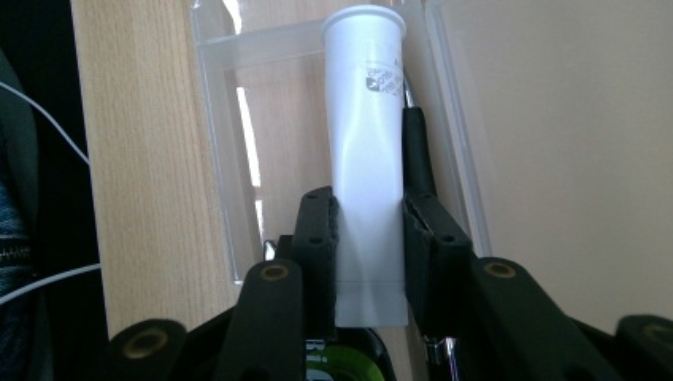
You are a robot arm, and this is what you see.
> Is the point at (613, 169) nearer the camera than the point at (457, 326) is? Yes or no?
No.
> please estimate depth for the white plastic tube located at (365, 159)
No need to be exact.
Roughly 0.08 m.
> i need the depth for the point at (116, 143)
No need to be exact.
It's about 0.12 m away.
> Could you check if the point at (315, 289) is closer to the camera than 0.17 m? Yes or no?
Yes.
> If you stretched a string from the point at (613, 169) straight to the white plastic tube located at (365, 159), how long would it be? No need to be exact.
Looks like 0.10 m.
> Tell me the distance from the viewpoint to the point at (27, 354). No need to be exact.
Roughly 0.17 m from the viewpoint.
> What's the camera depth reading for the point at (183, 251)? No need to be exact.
Close to 0.12 m.
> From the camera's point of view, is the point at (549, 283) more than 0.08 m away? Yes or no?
Yes.
